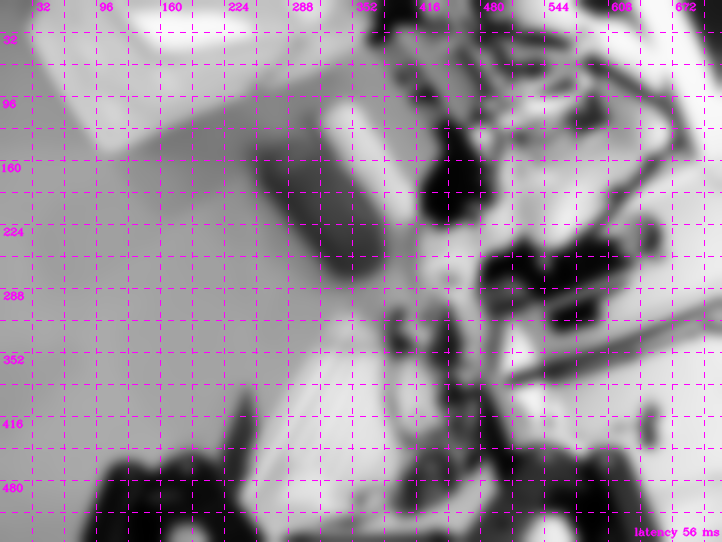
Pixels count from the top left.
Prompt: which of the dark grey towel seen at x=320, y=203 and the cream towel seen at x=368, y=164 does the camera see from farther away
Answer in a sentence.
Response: The farther one is the cream towel.

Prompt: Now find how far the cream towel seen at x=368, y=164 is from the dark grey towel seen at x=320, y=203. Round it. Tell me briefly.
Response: Somewhere around 7 in.

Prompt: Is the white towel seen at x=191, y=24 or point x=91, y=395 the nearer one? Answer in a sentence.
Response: The nearer one is point x=91, y=395.

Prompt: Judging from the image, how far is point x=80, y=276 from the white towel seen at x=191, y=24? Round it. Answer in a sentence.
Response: It's about 12 in.

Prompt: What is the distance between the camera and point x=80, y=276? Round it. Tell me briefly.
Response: Looks like 11 in.

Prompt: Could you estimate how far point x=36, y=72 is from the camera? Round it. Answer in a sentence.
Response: Its depth is about 11 in.

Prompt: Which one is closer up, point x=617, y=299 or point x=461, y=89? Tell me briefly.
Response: point x=461, y=89

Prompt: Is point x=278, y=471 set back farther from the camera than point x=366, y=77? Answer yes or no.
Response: No.

